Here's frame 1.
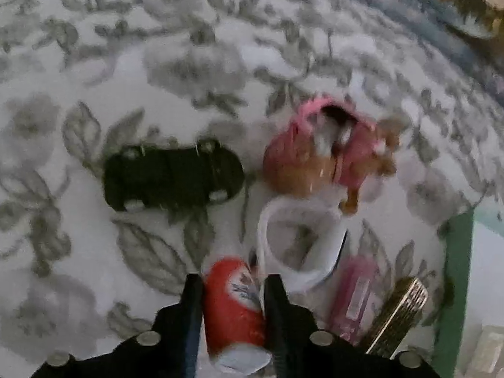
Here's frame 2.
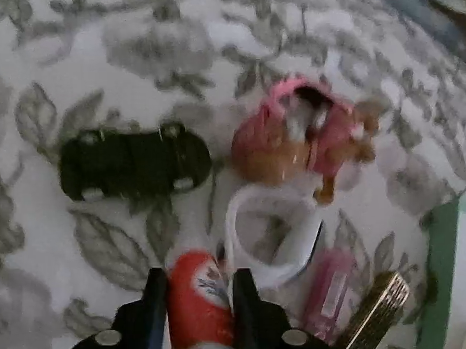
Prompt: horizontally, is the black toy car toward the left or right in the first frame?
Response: left

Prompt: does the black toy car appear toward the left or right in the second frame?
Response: left

